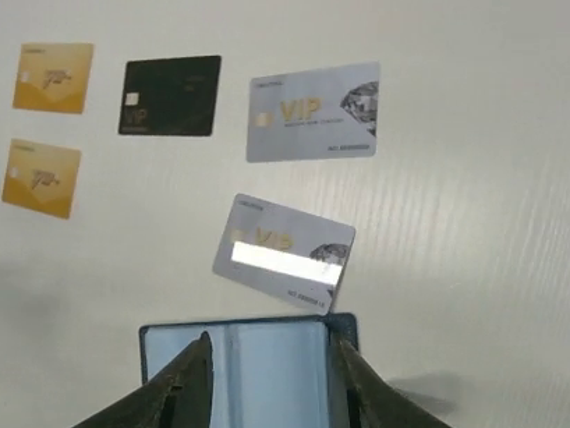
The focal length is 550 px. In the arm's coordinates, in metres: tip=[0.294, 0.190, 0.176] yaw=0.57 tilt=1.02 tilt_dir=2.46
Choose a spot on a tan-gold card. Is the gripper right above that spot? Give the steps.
Tan-gold card: at (55, 70)
Going straight down, the gripper lands at: (422, 334)
Offset right in the image ≈ -0.289 m
Offset up in the image ≈ 0.211 m
Image right, in the arm's axes = (cos(yaw), sin(yaw)) = (cos(0.57), sin(0.57)) = (0.842, 0.540)
Image up, in the arm's axes = (-sin(yaw), cos(yaw)) = (-0.540, 0.842)
Move = offset right × image right + offset up × image up = -0.289 × (0.842, 0.540) + 0.211 × (-0.540, 0.842) = (-0.357, 0.022) m
Goal = tip + move = (0.294, 0.190) + (-0.357, 0.022) = (-0.063, 0.212) m
Length of the move = √((-0.357)² + 0.022²) = 0.358 m
Lined up (within 0.02 m)? 0.358 ≥ 0.02, so no
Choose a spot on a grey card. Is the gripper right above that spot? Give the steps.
Grey card: at (314, 115)
Going straight down, the gripper lands at: (422, 334)
Offset right in the image ≈ -0.061 m
Offset up in the image ≈ 0.132 m
Image right, in the arm's axes = (cos(yaw), sin(yaw)) = (cos(0.57), sin(0.57)) = (0.842, 0.540)
Image up, in the arm's axes = (-sin(yaw), cos(yaw)) = (-0.540, 0.842)
Move = offset right × image right + offset up × image up = -0.061 × (0.842, 0.540) + 0.132 × (-0.540, 0.842) = (-0.123, 0.078) m
Goal = tip + move = (0.294, 0.190) + (-0.123, 0.078) = (0.171, 0.268) m
Length of the move = √((-0.123)² + 0.078²) = 0.146 m
Lined up (within 0.02 m)? 0.146 ≥ 0.02, so no
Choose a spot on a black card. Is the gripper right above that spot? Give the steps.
Black card: at (169, 98)
Going straight down, the gripper lands at: (422, 334)
Offset right in the image ≈ -0.170 m
Offset up in the image ≈ 0.164 m
Image right, in the arm's axes = (cos(yaw), sin(yaw)) = (cos(0.57), sin(0.57)) = (0.842, 0.540)
Image up, in the arm's axes = (-sin(yaw), cos(yaw)) = (-0.540, 0.842)
Move = offset right × image right + offset up × image up = -0.170 × (0.842, 0.540) + 0.164 × (-0.540, 0.842) = (-0.232, 0.046) m
Goal = tip + move = (0.294, 0.190) + (-0.232, 0.046) = (0.062, 0.236) m
Length of the move = √((-0.232)² + 0.046²) = 0.237 m
Lined up (within 0.02 m)? 0.237 ≥ 0.02, so no
